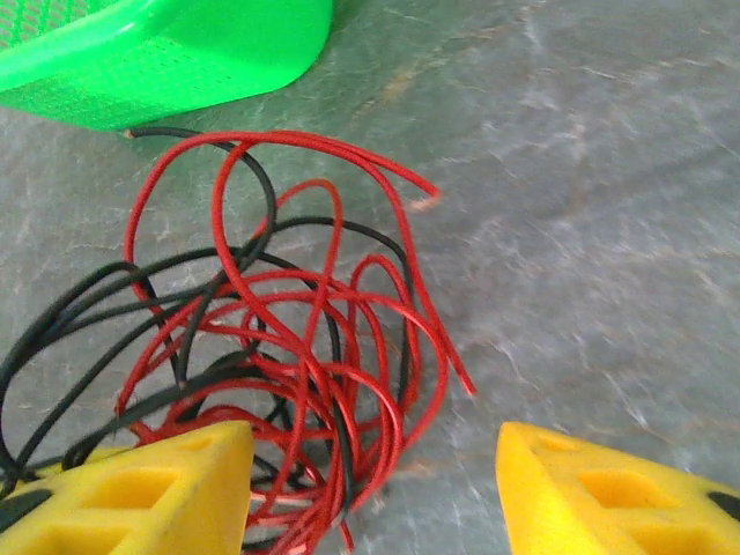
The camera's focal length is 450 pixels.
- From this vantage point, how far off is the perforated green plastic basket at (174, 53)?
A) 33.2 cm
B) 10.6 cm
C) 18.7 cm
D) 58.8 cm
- C
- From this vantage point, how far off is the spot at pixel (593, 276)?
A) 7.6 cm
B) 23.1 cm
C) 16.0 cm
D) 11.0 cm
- C
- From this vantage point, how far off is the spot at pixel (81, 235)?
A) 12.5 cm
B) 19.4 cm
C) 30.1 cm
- C
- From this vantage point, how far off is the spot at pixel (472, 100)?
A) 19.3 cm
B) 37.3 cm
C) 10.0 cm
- A
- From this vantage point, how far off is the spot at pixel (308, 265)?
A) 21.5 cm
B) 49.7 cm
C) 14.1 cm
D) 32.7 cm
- A
